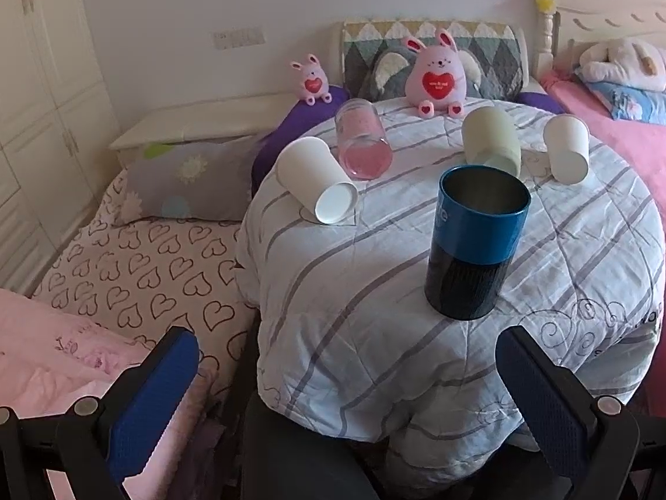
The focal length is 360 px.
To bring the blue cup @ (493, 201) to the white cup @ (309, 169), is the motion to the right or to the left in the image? left
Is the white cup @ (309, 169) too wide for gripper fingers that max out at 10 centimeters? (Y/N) N
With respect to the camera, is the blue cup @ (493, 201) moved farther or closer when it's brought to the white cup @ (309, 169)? farther
